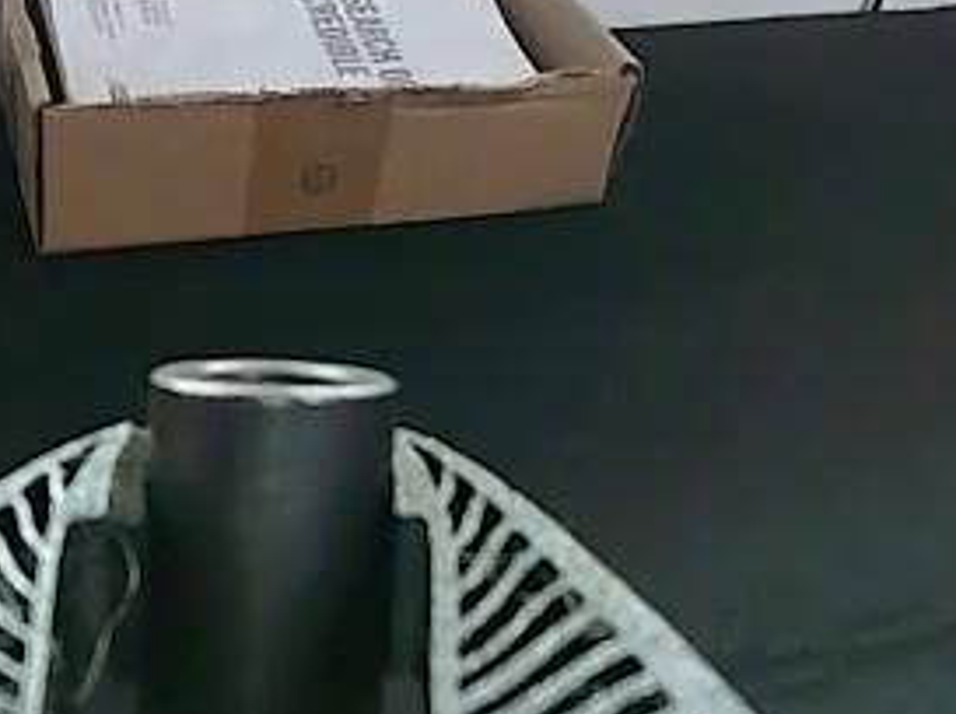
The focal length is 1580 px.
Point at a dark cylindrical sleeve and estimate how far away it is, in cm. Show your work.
Pixel: (264, 617)
Edge pixels: (142, 609), (390, 623)
Size in pixels = √((390 − 142)² + (623 − 609)²) = 248 px
True size ≈ 2.0 cm
Depth = focal length × true size / size in pixels = 1580 × 2.0 / 248 = 12.7 cm
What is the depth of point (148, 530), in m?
0.125
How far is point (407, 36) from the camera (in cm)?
52.3
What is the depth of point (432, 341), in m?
0.461
